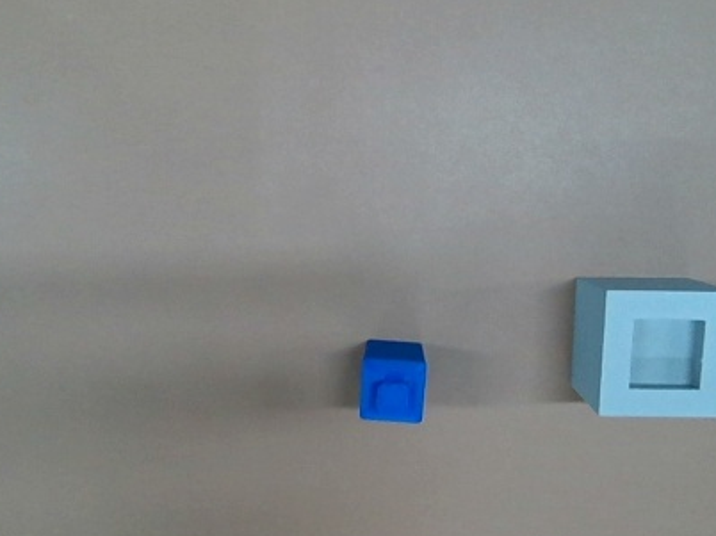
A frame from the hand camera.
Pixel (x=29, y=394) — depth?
About 57.5 centimetres.
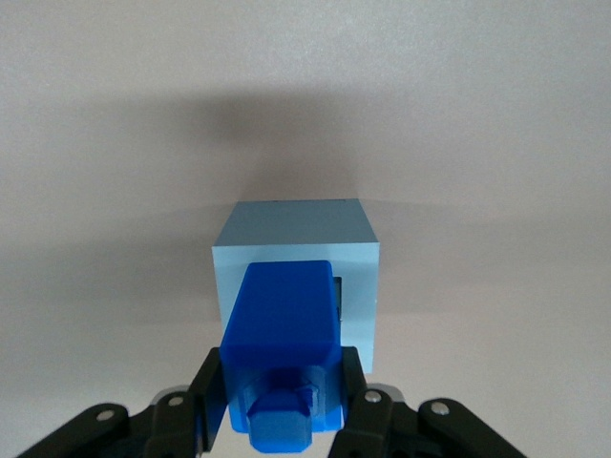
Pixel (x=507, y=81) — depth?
About 23.9 centimetres.
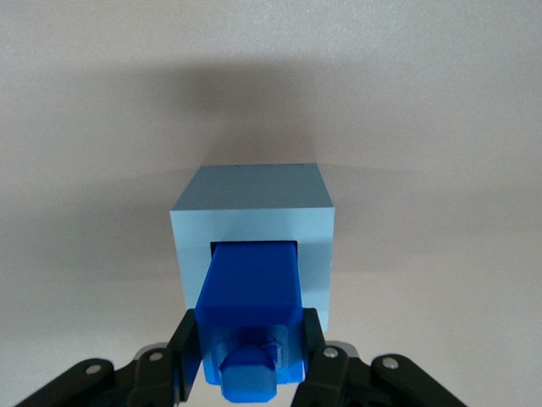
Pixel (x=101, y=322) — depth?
About 31.3 centimetres.
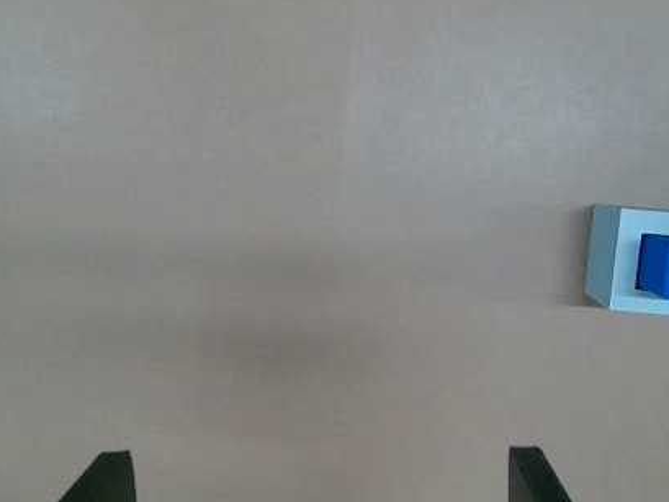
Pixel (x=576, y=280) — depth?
About 62.1 centimetres.
